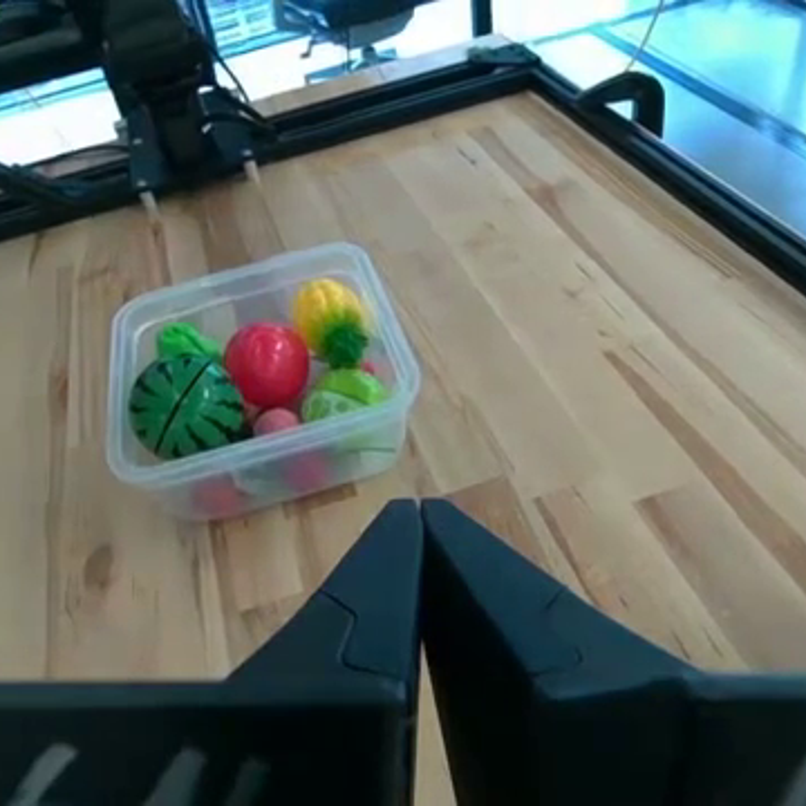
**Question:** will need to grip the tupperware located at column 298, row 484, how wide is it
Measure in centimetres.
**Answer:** I'd say 17.2 centimetres.

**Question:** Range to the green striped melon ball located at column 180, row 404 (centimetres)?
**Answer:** Around 38.4 centimetres.

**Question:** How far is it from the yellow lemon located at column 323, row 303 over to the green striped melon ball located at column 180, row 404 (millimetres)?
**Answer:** About 119 millimetres, straight-line.

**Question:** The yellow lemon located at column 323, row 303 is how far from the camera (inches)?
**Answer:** It's 17.8 inches away.

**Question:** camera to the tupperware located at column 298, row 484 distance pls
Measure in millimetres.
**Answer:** I'd estimate 410 millimetres.

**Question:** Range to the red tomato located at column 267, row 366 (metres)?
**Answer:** It's 0.433 metres away.

